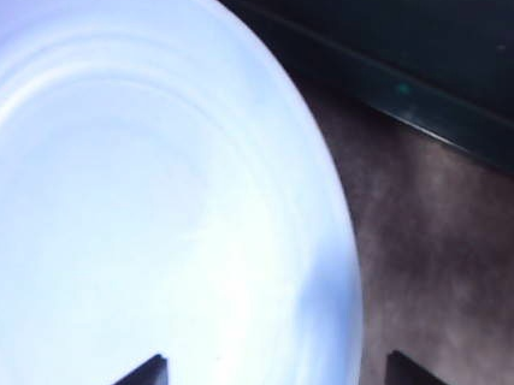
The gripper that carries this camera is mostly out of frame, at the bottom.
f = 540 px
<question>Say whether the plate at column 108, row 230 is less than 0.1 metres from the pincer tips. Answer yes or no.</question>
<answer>Yes</answer>
